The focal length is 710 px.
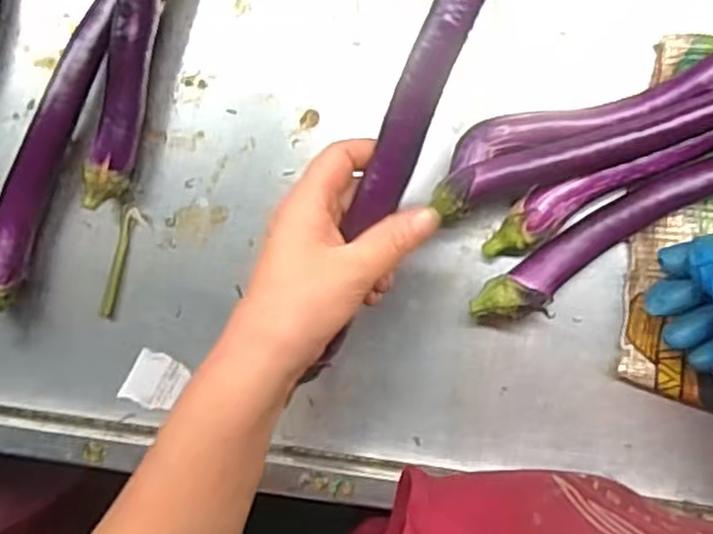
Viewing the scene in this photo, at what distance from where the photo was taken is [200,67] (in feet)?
1.569

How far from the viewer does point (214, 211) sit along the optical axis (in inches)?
18.80

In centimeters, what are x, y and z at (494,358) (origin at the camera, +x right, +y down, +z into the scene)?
(8.9, 5.5, 44.4)

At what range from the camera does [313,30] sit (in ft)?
1.512

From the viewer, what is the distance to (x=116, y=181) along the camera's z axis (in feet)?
1.543

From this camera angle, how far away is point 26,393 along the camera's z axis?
0.511 m

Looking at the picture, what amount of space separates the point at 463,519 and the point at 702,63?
296 mm

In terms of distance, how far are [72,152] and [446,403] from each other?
296mm

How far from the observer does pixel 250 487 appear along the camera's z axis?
14.43 inches

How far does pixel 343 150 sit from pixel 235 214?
14.2cm

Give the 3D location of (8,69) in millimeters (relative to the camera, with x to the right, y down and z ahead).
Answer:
(-236, -140, 505)

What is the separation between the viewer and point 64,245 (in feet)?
1.654

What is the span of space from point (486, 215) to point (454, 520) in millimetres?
237

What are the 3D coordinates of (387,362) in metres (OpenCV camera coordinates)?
(0.023, 0.058, 0.459)

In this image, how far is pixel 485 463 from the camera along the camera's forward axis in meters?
0.446

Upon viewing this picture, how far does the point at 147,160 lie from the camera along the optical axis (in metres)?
0.484
